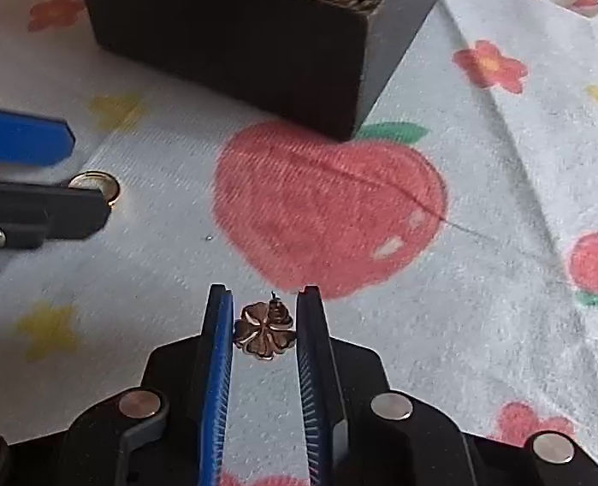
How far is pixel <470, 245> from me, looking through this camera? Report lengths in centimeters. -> 16.8cm.
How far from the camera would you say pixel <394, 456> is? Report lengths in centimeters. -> 7.6cm.
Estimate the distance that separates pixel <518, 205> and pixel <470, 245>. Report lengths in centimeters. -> 2.7cm.
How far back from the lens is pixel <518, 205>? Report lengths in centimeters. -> 17.6cm.
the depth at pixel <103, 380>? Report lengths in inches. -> 5.5in.
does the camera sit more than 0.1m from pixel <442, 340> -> Yep.
